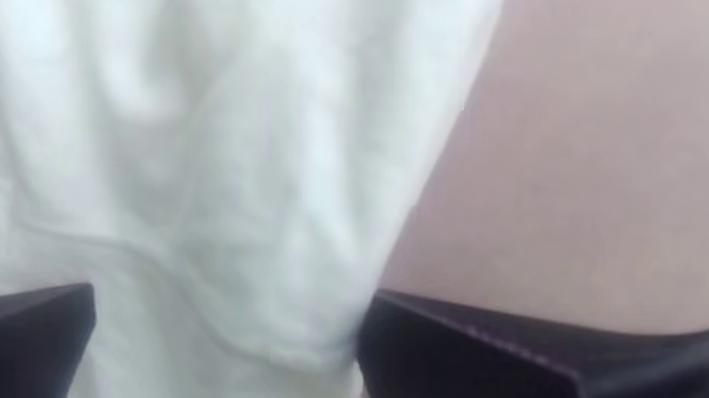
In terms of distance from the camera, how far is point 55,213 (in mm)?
128

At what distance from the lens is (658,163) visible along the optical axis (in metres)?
0.10

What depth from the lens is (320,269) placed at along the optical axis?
0.11 m

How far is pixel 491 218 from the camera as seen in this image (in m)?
0.12

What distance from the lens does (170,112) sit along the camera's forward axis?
0.383 feet

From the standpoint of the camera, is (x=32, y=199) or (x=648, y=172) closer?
(x=648, y=172)

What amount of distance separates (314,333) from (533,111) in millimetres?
69

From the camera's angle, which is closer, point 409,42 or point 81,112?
point 409,42

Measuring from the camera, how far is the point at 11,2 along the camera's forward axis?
10.9cm

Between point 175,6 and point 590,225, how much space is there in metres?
0.11

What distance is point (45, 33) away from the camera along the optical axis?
4.49 inches

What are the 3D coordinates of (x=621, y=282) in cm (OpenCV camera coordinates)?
(6.5, 2.0, 11.0)

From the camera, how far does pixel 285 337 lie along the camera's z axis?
11.3 cm

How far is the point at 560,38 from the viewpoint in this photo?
10.3cm

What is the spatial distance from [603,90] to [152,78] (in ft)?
0.35

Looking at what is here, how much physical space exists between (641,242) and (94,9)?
0.14 meters

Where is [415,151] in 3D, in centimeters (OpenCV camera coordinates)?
(1.3, -1.0, 10.6)

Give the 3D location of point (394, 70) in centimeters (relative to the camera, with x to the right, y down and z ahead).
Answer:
(0.9, -2.5, 10.0)

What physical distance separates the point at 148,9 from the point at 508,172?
0.307ft

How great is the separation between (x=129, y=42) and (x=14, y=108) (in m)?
0.04

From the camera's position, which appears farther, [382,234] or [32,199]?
[32,199]
